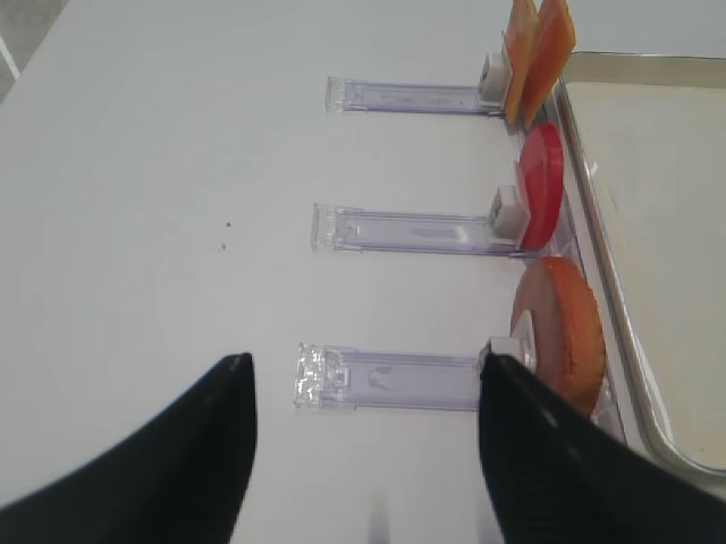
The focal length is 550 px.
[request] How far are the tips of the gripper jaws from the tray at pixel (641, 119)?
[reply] It's 38.5 centimetres.
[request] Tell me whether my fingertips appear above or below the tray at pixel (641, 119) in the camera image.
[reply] In the camera image, the fingertips are below the tray at pixel (641, 119).
